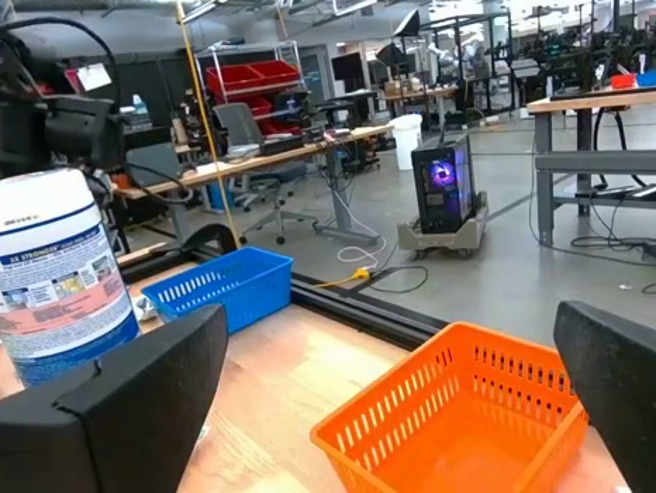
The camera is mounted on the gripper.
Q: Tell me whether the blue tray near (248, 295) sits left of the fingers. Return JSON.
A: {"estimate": true}
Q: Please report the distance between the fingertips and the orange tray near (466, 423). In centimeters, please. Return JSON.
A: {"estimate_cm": 26.1}
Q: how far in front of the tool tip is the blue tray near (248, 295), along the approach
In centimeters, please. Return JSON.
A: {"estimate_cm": 36.5}
